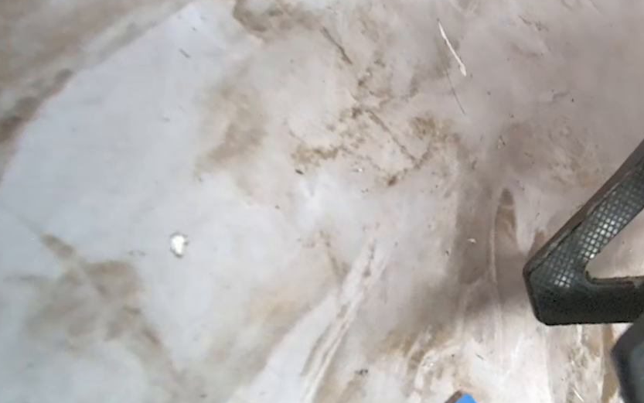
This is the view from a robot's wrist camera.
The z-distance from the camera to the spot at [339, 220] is 127 millimetres.
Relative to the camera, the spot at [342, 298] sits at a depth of 118 millimetres.
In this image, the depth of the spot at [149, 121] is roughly 119 millimetres.
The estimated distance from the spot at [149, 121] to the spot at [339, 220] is 41 millimetres.
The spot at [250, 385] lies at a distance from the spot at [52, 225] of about 41 millimetres.
